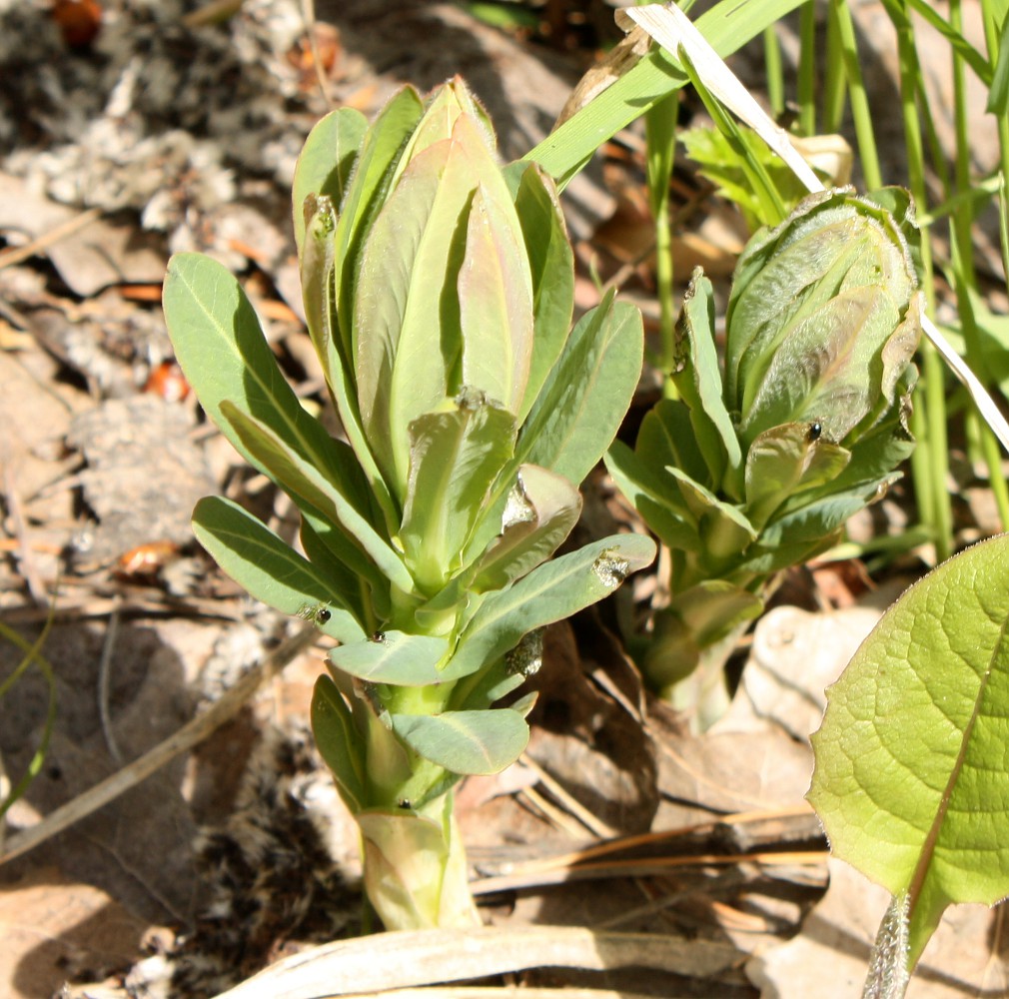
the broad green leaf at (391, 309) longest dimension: 38 millimetres
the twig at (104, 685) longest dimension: 26 millimetres
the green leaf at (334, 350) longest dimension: 39 millimetres
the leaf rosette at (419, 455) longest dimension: 99 millimetres
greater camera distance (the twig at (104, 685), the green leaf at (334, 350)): The twig
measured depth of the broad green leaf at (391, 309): 183 millimetres
